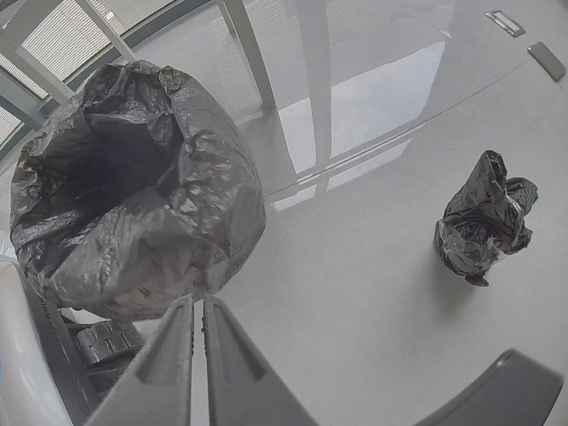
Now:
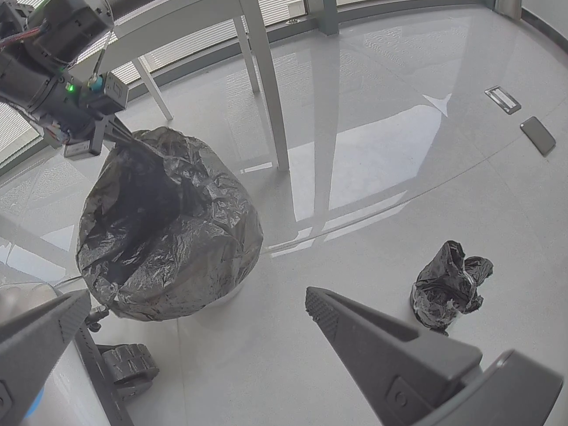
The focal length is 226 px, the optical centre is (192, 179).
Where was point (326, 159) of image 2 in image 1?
[318, 89]
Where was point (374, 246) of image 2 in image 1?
[386, 182]
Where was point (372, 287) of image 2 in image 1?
[389, 230]
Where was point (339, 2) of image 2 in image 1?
out of view
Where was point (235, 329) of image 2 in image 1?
[230, 294]
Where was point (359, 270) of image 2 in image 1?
[371, 211]
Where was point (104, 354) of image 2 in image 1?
[77, 335]
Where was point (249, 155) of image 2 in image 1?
[231, 97]
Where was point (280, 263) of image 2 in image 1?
[275, 212]
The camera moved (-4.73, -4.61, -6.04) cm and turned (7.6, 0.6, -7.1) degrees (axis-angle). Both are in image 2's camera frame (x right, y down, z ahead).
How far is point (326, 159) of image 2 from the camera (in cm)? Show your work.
Same point in image 1: (318, 89)
Lens distortion: too large to triangulate
Estimated depth ≈ 48.2 cm
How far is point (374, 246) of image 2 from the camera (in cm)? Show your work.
Same point in image 1: (386, 182)
Lens distortion: too large to triangulate
Estimated depth ≈ 33.1 cm
